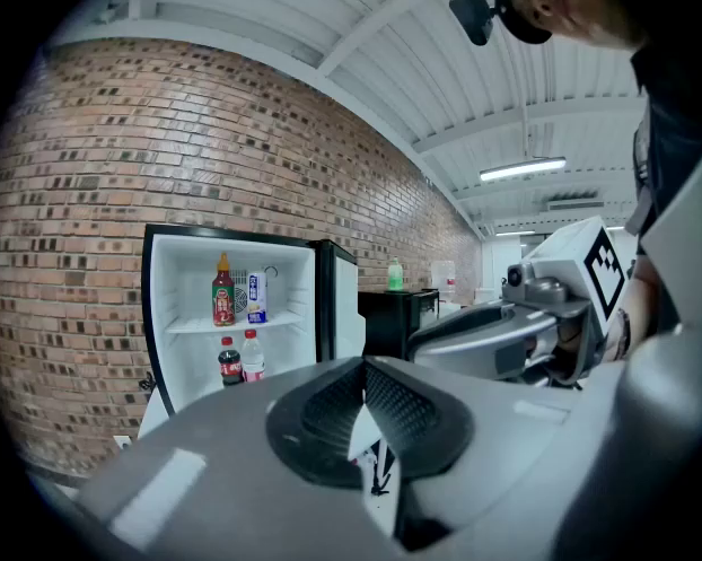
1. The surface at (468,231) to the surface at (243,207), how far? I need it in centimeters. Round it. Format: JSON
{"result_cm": 446}
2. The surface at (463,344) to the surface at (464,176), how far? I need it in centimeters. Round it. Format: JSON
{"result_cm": 350}
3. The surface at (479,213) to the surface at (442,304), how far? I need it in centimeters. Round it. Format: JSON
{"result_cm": 377}
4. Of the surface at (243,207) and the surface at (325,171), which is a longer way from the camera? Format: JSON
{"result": "surface at (325,171)"}
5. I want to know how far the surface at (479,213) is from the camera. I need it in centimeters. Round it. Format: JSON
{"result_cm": 363}
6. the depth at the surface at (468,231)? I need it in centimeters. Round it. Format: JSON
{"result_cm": 351}
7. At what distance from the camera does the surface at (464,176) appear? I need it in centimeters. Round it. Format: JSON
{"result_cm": 235}
